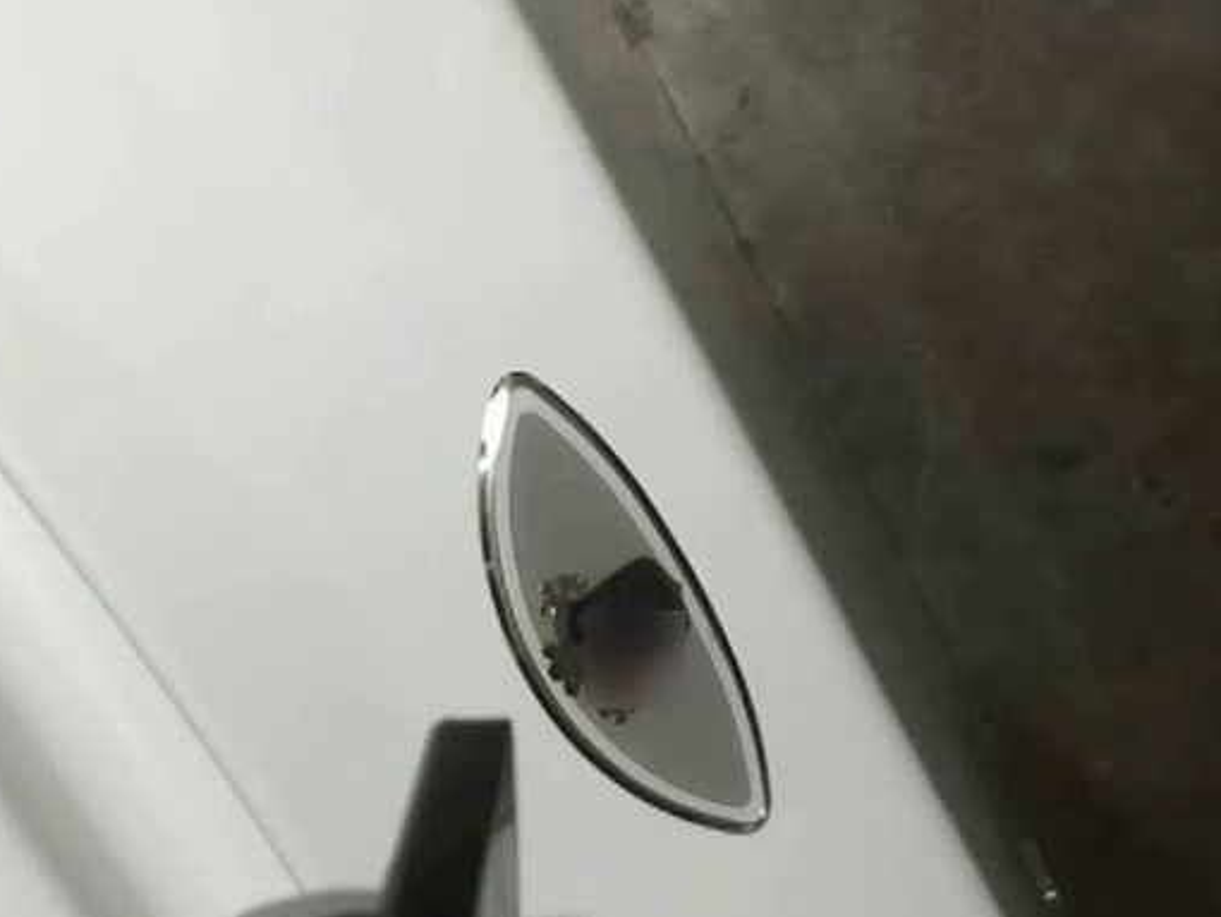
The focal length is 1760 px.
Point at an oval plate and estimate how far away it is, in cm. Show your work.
Pixel: (616, 638)
Opposite edges: (489, 398), (718, 827)
Size in pixels = √((718 - 489)² + (827 - 398)²) = 486 px
Real size ≈ 9.0 cm
Distance = focal length × real size / size in pixels = 1760 × 9.0 / 486 = 32.6 cm
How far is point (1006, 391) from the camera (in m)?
1.17
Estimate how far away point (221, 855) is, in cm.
29.1
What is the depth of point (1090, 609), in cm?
120.8
